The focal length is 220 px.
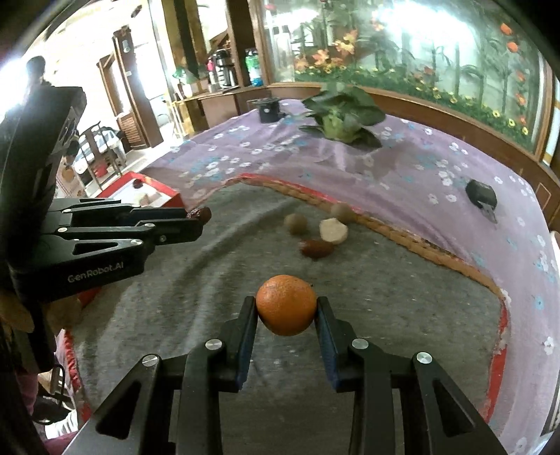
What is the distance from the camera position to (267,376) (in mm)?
137

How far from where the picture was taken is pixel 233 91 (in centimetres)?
123.1

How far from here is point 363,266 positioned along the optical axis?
18.6 cm

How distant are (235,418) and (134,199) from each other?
384 millimetres

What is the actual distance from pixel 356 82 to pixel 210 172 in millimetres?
1148

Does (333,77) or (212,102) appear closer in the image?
(333,77)

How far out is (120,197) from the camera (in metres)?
0.347

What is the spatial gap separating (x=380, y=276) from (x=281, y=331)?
0.115 m

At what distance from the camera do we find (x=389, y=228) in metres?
0.203

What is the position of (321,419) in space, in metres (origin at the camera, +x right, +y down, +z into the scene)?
(0.027, 0.117, 0.112)

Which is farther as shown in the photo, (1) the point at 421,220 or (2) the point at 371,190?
(2) the point at 371,190

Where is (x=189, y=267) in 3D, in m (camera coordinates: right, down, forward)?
(-0.096, 0.019, 0.208)

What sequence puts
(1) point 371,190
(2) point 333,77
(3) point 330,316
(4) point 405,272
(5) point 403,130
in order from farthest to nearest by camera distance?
(2) point 333,77
(5) point 403,130
(1) point 371,190
(4) point 405,272
(3) point 330,316

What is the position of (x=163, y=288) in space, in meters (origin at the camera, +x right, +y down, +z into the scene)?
(-0.120, 0.040, 0.193)

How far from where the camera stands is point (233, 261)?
20.9 cm

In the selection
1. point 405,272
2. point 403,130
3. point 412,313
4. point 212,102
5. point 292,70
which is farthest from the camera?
point 212,102

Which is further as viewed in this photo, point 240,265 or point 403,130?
point 403,130

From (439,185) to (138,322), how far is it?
42.9cm

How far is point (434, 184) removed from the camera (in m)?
0.261

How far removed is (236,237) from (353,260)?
4.75 inches

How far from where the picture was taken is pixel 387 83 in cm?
82.7

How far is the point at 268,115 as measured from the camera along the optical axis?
475mm

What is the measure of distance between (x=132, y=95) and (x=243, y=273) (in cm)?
387.2
